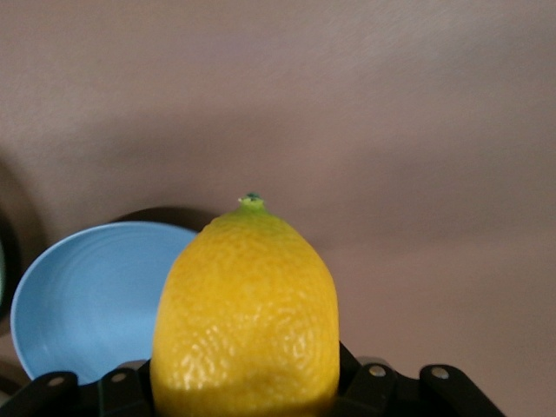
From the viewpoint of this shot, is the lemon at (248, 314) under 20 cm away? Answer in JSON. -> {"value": true}
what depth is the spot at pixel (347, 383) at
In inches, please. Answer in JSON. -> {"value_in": 4.1}
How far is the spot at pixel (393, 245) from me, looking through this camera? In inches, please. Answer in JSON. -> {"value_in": 10.2}
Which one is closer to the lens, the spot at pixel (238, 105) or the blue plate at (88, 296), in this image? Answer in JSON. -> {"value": "spot at pixel (238, 105)"}
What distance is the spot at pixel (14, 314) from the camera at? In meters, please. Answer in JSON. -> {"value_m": 0.240}
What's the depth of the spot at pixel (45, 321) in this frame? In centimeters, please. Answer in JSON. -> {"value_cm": 25.5}
